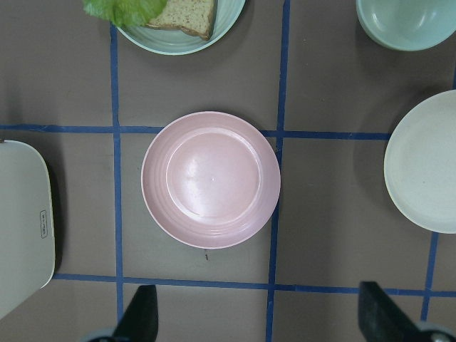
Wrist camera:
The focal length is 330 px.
What distance separates the pink plate at (209, 179) from the camera? Roughly is fine. Answer in a sentence. -> By my estimate, the pink plate at (209, 179) is 498 mm from the camera.
the pink plate at (209, 179), width
Roughly is fine. Answer in a sentence. -> The span of the pink plate at (209, 179) from edge to edge is 203 mm.
